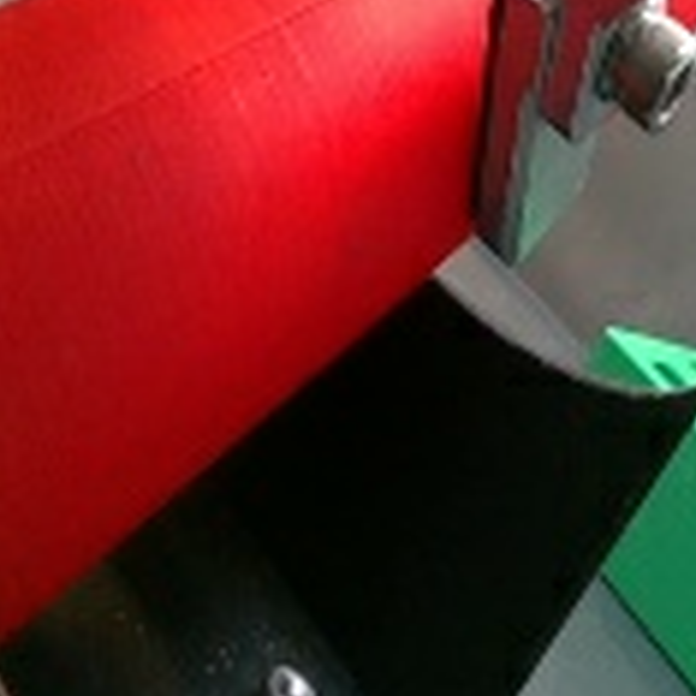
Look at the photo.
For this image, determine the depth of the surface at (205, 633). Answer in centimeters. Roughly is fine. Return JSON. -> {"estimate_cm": 15}
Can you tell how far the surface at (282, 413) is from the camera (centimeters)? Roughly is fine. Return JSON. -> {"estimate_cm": 17}
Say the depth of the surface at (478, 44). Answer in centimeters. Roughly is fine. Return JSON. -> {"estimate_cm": 12}
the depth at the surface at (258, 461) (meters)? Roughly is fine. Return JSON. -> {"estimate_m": 0.18}
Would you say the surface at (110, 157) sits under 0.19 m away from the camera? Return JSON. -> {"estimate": true}
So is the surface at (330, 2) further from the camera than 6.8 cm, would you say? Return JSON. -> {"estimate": true}
